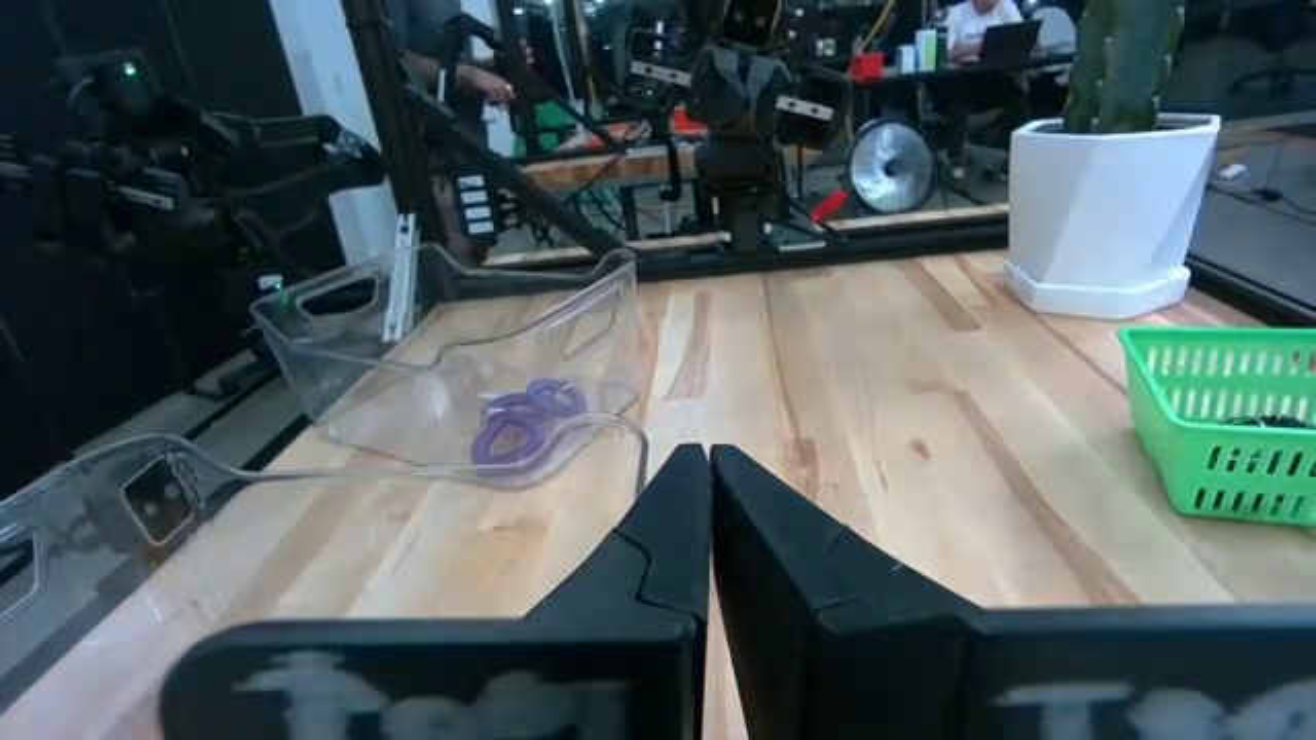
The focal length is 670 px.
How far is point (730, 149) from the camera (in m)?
0.676
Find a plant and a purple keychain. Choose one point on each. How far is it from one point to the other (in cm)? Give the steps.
Plant: at (1125, 72), depth ≈ 48.2 cm
Purple keychain: at (541, 412), depth ≈ 48.3 cm
Difference in the image plane ≈ 49.1 cm
Depth difference = 48.3 - 48.2 = 0.1 cm
Distance = sqrt(difference in the image plane^2 + depth difference^2) = sqrt(49.1^2 + 0.1^2) = 49.1 cm
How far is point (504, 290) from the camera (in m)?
0.780
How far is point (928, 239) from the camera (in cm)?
71.9
